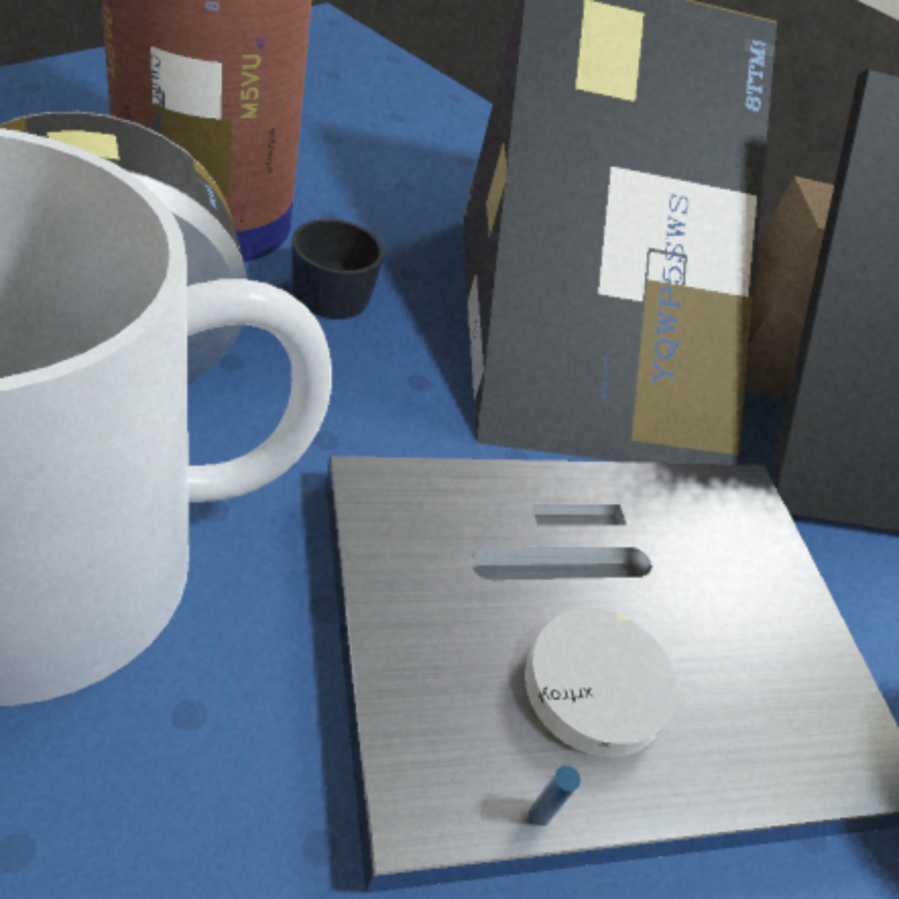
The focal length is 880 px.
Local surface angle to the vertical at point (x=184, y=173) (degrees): 53°
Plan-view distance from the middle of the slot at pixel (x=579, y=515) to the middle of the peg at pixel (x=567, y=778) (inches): 4 in
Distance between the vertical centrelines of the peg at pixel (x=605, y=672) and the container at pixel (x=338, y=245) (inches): 7 in
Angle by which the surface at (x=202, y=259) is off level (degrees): 90°
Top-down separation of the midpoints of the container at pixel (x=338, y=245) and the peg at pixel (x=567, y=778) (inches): 8 in
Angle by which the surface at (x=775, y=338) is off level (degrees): 90°
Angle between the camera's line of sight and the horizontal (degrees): 45°
